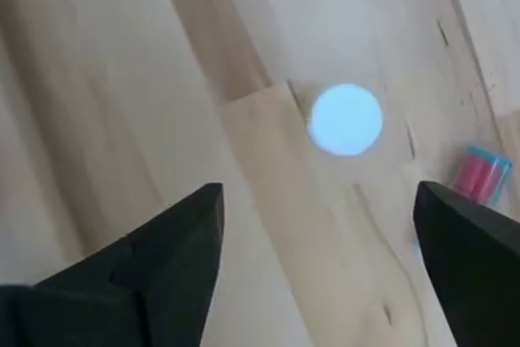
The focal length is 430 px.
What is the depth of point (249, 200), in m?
0.221
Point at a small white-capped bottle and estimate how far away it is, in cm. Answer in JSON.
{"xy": [347, 119], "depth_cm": 15.5}
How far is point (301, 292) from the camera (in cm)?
23.0
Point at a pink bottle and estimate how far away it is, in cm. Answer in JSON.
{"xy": [483, 174], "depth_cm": 21.3}
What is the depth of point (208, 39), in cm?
20.9
